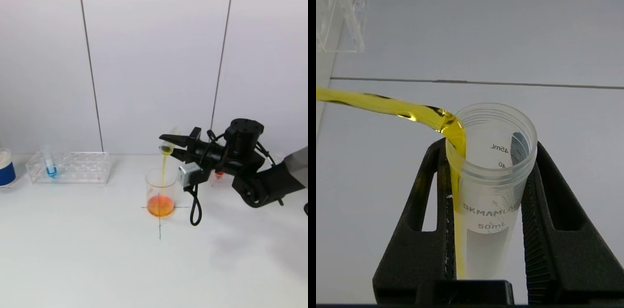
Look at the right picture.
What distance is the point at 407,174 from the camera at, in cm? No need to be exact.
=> 34 centimetres.
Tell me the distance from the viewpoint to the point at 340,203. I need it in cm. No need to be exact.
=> 32 centimetres.
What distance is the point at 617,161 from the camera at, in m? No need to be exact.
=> 0.36 metres.
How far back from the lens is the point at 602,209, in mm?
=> 340 millimetres.
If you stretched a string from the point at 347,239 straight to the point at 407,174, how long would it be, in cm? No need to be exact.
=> 10 centimetres.
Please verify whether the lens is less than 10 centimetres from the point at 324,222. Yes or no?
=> No.
